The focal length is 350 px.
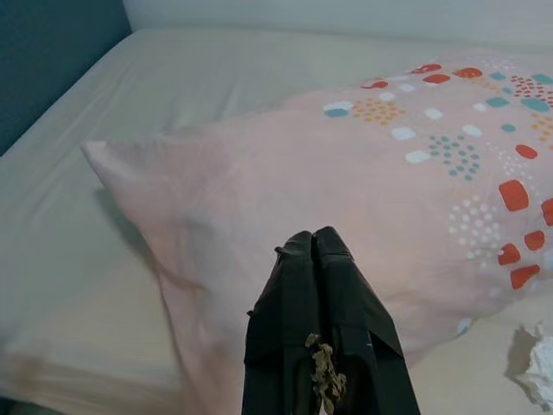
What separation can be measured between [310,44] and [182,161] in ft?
2.160

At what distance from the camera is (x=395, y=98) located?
40.7 cm

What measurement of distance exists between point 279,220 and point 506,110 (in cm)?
28.7

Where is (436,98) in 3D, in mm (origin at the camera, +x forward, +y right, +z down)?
(401, 184, -119)

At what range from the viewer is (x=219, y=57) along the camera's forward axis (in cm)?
86.2

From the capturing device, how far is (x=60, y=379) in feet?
1.290

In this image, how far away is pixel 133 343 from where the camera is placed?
39.3 cm

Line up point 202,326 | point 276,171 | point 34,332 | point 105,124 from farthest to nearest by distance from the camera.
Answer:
point 105,124, point 34,332, point 276,171, point 202,326

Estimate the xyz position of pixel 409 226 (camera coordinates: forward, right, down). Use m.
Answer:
(0.298, 0.114, 0.018)

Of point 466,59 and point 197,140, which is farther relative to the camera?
point 466,59

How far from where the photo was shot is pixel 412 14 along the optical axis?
2.793ft

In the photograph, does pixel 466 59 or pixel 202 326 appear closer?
pixel 202 326

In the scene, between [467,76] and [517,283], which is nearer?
[517,283]

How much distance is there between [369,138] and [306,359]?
1.068ft

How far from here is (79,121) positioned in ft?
2.388

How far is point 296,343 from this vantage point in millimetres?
64

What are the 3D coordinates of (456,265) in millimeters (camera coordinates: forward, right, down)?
(302, 155, 52)

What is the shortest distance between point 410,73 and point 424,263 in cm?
29.1

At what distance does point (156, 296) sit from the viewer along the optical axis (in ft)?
1.407

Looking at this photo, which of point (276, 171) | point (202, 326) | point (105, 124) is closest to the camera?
point (202, 326)

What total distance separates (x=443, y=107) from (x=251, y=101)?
435mm

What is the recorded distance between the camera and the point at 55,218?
541mm
